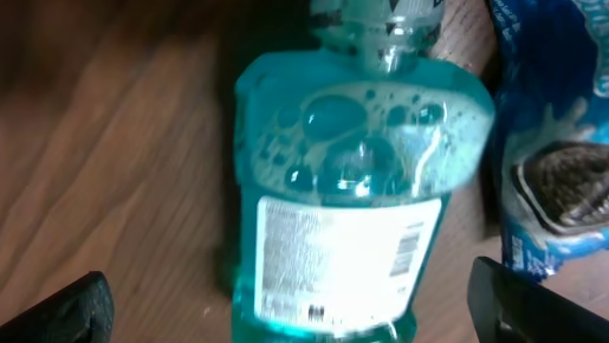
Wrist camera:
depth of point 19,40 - 11.2 cm.
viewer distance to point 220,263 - 17.0 cm.
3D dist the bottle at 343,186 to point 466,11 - 6.9 cm.
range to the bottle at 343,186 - 10.8 cm.
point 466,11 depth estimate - 12.2 cm.
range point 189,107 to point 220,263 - 7.4 cm.
